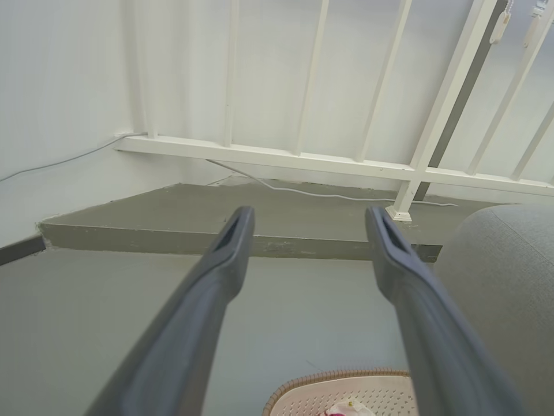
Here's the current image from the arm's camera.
- Report the depth value at the spot at pixel (179,267). (Unit: centimetres) No need to be exact.
- 74 cm from the camera.
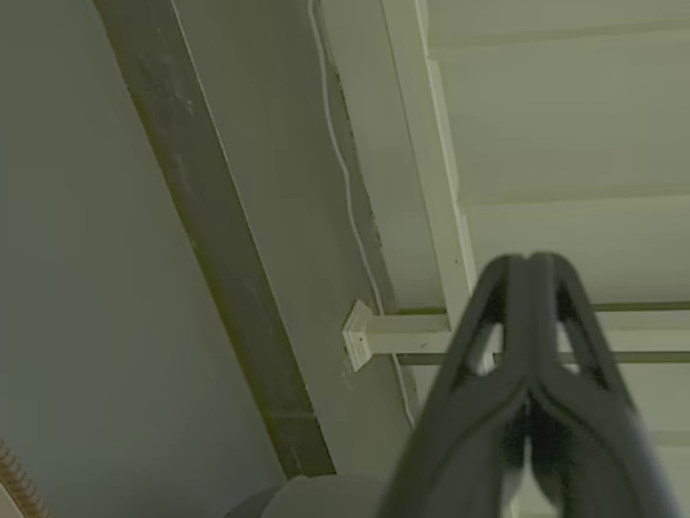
- Report the depth value at the spot at pixel (342,45). (Unit: centimetres) No need to be exact.
- 106 cm from the camera.
